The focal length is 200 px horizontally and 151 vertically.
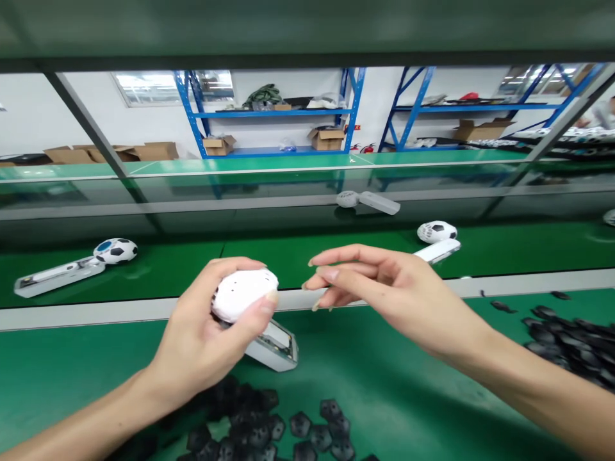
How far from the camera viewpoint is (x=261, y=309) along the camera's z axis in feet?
0.472

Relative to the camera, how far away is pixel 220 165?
252.5cm

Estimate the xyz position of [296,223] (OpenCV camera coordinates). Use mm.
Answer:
(-36, -29, 613)

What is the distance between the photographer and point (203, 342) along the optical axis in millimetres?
138

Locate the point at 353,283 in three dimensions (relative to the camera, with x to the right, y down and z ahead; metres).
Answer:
(0.035, 0.054, 0.161)

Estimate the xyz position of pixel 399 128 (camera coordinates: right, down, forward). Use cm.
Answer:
(120.0, -178.0, 274.4)

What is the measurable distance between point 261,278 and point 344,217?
49.1 cm

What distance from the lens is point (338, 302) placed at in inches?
7.62

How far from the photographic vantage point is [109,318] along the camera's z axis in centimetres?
36.9

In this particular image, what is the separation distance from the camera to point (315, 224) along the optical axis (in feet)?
2.033

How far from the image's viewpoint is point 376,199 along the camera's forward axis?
56.2 centimetres

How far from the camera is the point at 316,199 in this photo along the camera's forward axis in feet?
2.037

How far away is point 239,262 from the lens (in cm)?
16.2
